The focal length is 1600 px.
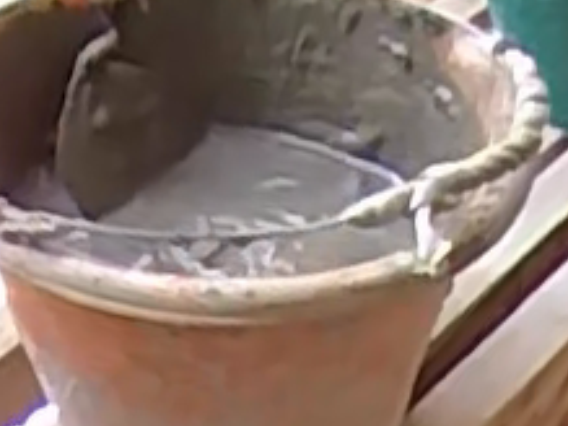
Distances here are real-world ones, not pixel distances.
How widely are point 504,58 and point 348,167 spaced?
15.5cm

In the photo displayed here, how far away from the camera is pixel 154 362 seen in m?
0.626

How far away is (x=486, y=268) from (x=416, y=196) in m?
0.277

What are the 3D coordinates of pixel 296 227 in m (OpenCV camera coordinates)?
(0.006, 0.006, 0.691)

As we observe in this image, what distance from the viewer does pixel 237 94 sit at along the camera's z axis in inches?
31.27

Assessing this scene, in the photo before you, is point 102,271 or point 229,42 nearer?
point 102,271

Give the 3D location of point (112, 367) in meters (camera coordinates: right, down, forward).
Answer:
(-0.068, 0.062, 0.639)

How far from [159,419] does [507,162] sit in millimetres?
187

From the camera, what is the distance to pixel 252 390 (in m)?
0.629

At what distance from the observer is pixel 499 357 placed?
802 millimetres

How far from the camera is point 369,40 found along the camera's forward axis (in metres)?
0.742

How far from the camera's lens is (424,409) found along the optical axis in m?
0.772

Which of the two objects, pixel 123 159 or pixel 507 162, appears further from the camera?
pixel 123 159

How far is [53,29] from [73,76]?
0.081 feet

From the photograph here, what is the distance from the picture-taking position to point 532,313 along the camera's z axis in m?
0.811

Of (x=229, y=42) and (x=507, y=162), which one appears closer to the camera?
(x=507, y=162)

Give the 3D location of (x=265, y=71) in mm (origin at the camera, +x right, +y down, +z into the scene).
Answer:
(-9, -68, 774)

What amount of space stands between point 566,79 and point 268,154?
24.2 centimetres

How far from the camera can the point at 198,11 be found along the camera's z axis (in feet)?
2.481

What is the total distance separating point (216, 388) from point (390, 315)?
0.254ft

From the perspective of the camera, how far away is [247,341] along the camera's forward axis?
59.5 cm
